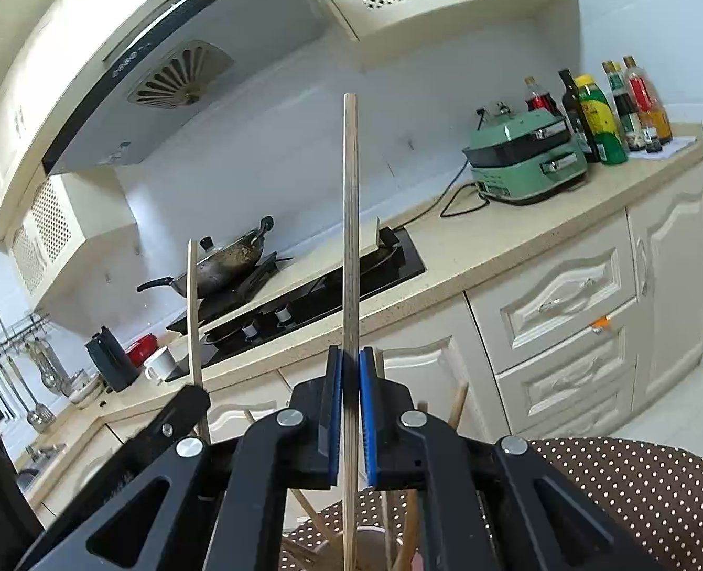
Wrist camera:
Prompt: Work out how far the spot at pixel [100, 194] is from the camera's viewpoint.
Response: ~96.4 centimetres

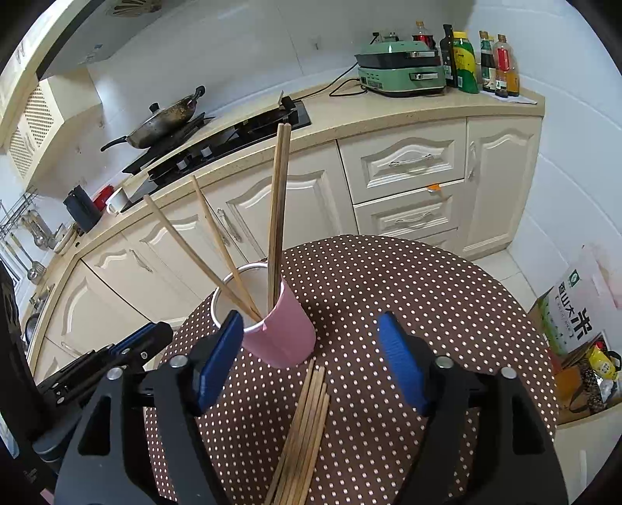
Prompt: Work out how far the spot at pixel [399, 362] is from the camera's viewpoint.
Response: ~8.2 centimetres

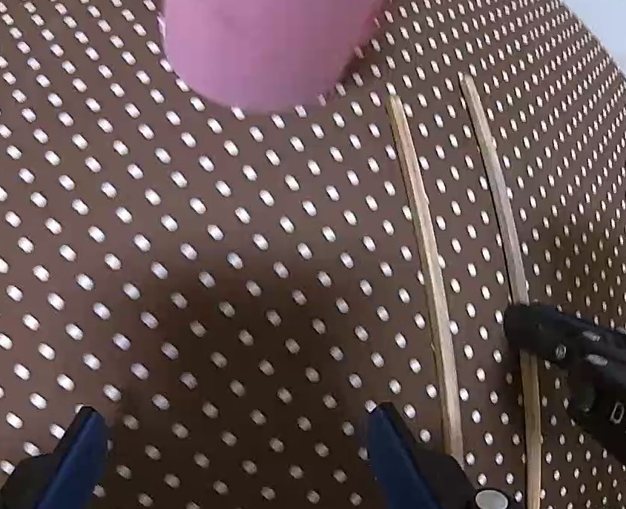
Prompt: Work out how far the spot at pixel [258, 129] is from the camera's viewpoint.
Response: ~16.3 centimetres

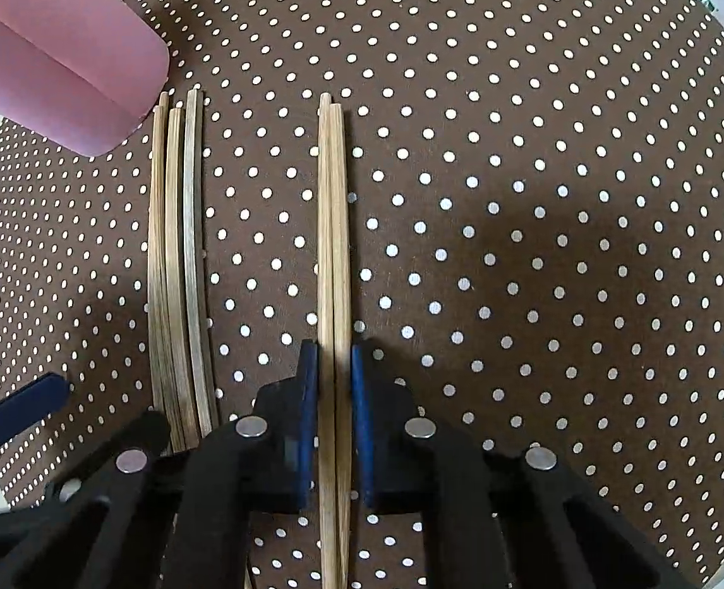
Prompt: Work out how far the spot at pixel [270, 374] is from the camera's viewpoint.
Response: ~13.2 centimetres

